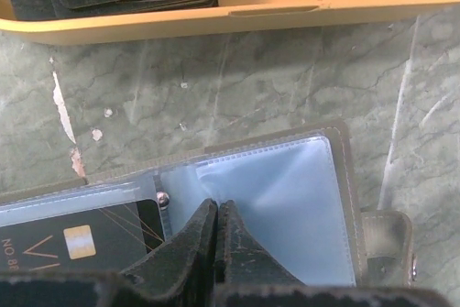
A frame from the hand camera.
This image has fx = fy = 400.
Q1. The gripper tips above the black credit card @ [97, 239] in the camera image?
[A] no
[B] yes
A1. B

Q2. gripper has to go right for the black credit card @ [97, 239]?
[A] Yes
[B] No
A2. B

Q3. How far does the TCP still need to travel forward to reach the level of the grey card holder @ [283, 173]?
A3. 1.1 centimetres.

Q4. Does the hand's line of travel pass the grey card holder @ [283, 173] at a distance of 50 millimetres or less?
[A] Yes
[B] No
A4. A

